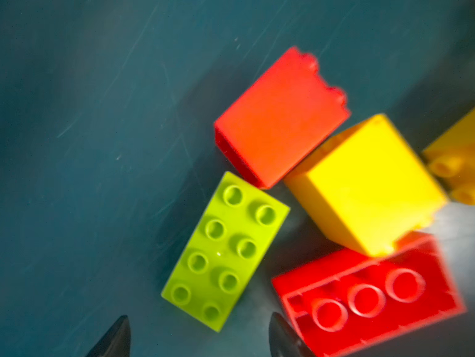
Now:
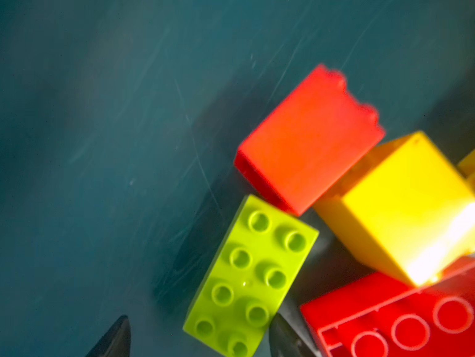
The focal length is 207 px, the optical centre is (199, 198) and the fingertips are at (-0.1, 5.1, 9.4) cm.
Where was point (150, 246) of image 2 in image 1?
[134, 220]
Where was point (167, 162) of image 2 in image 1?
[153, 139]
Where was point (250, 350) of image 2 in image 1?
[222, 314]
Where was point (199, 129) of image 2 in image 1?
[184, 109]
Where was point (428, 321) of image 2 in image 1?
[383, 290]
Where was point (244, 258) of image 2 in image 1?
[218, 230]
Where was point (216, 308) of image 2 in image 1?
[192, 275]
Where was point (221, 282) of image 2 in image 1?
[197, 252]
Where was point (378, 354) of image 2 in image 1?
[337, 319]
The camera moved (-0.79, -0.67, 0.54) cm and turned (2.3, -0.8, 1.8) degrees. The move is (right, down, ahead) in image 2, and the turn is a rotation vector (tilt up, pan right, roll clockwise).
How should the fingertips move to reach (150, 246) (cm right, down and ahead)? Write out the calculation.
Match in image 1: (134, 220)
Lens distortion: small, but non-square pixels can throw off triangulation
Depth by eye ~ 11.2 cm
Right of the camera ~ -2.6 cm
Down from the camera ~ 2.4 cm
Offset = (right, down, depth) - fingertips = (-2.6, 2.4, 11.2) - (-0.1, 5.1, 9.4) = (-2.5, -2.7, 1.8) cm
Would closing now pinch that exact spot? no
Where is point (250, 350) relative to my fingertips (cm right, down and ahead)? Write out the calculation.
Match in image 1: (222, 314)
Lens distortion: small
With the camera's turn undone = (222, 314) rotated by (-2.3, 0.8, -1.8) degrees = (229, 325)
Parallax in y = 325 - 350 = -25 px
Pixels from centre = 325 - 198 = 127 px
Depth = (focal length * move down - pixels from centre * move ahead) / parallax = (207 * (-0.67) - 127 * 0.54) / (-25) = (-138.69 - 68.58) / (-25) = -207.27 / (-25) = 8.3 cm
Right of the camera ~ 2.1 cm
Down from the camera ~ 5.7 cm
Offset = (right, down, depth) - fingertips = (2.1, 5.7, 8.3) - (-0.1, 5.1, 9.4) = (2.2, 0.6, -1.1) cm
Would closing now pinch that exact spot? maybe
